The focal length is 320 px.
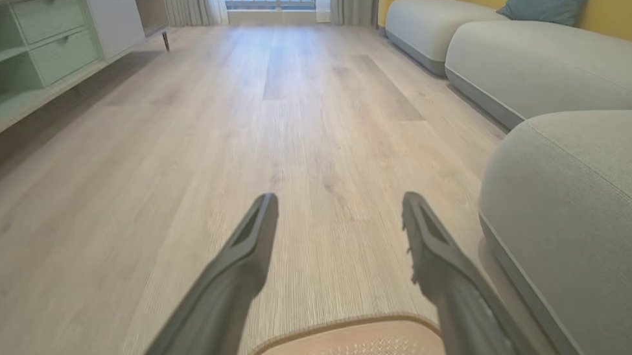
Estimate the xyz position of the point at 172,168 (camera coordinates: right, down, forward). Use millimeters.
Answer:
(-461, -30, 1071)

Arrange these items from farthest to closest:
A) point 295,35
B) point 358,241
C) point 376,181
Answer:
point 295,35
point 376,181
point 358,241

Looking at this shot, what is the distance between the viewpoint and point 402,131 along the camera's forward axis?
1250mm

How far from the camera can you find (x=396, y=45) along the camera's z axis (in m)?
2.403

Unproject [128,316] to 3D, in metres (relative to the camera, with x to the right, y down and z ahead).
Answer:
(-0.359, 0.267, 0.650)

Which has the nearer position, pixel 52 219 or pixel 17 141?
pixel 52 219

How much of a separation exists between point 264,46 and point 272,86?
941 mm

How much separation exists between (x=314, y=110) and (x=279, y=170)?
1.649 feet

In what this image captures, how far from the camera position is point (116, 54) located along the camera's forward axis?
1.584 metres

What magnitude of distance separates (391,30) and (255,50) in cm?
107.8

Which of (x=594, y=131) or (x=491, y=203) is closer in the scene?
(x=594, y=131)

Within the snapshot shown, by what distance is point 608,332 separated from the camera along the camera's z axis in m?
0.361

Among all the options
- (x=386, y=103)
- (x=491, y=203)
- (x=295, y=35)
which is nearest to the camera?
(x=491, y=203)

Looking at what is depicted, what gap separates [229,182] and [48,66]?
2.752 feet

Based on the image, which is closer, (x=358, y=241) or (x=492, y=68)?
(x=358, y=241)

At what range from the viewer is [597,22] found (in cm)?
130.2

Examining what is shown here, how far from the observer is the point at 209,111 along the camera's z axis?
1.454 meters

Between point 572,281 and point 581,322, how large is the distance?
5.5 cm

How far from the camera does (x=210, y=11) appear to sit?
3150 mm

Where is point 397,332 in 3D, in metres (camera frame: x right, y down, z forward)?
(0.117, 0.226, 0.461)

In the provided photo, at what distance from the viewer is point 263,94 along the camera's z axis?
161.0cm

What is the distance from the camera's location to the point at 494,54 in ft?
4.044

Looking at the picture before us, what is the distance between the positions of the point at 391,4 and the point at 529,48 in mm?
1716
